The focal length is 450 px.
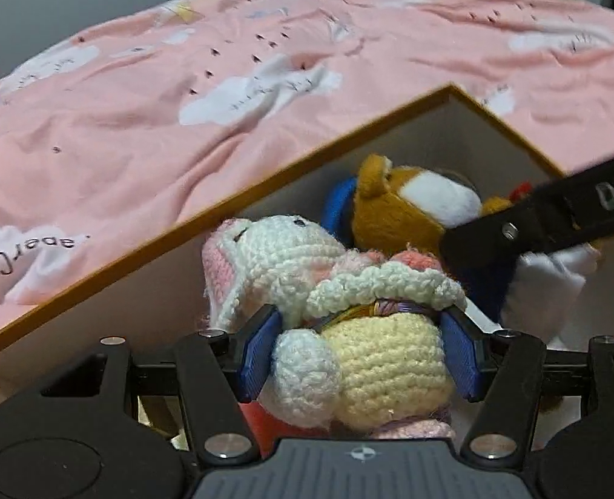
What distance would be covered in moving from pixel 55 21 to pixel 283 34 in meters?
1.477

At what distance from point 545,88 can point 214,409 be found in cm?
59.9

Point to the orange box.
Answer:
(215, 202)

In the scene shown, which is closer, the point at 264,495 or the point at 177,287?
the point at 264,495

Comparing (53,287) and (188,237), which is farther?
(53,287)

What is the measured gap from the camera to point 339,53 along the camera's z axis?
66.7 centimetres

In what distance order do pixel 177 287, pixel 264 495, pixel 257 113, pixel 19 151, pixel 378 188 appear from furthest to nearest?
pixel 257 113
pixel 19 151
pixel 177 287
pixel 378 188
pixel 264 495

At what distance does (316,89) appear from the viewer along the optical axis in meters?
0.566

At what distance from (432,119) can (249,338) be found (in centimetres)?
18.9

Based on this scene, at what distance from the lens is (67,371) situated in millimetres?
81

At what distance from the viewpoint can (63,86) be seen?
647 mm

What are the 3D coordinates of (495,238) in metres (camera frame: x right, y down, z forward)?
(0.061, -0.003, 0.139)

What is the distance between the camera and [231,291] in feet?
0.534

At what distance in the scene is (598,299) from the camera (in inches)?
8.47

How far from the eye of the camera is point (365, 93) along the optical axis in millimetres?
554

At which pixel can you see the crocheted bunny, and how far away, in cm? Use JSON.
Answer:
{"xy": [300, 263], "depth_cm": 15.9}

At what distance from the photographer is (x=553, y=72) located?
1.774 feet

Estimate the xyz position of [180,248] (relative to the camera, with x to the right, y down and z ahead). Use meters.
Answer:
(-0.060, 0.000, 0.210)

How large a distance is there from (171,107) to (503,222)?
477mm
